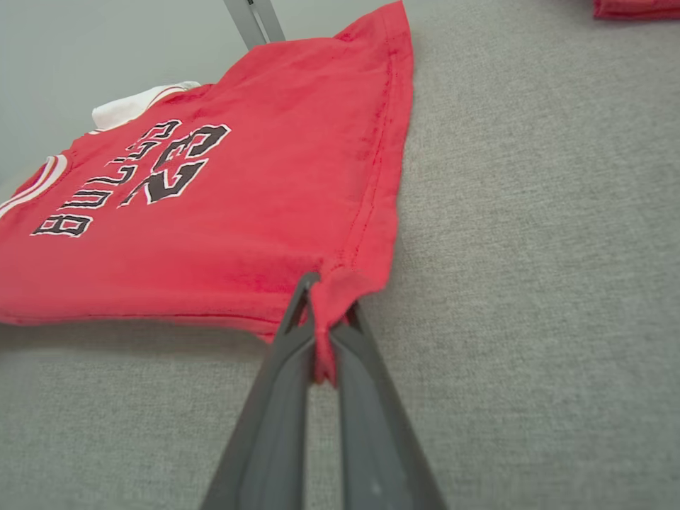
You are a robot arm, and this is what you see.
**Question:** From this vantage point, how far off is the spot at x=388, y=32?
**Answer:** Approximately 26.5 cm.

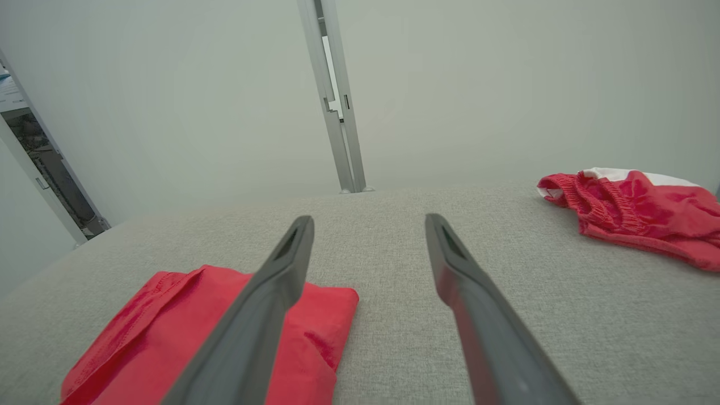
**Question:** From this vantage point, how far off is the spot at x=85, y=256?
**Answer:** Approximately 47.5 cm.

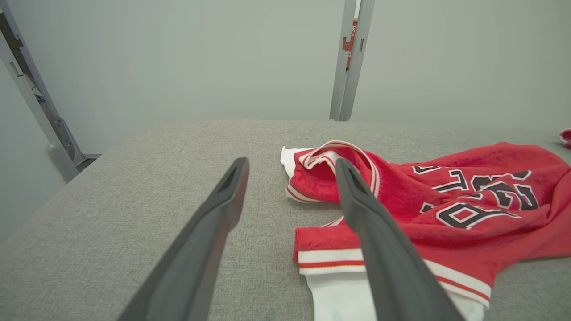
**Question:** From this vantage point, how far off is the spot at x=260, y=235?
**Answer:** Approximately 21.5 cm.

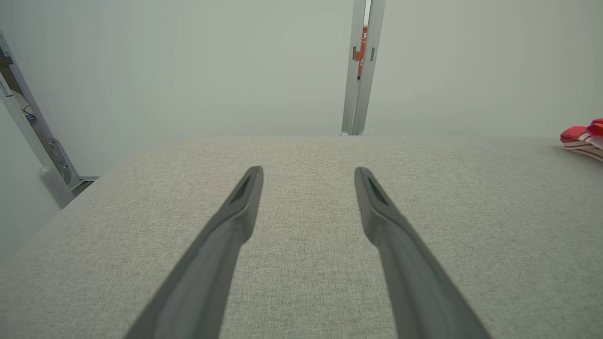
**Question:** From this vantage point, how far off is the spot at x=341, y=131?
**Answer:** Approximately 77.7 cm.

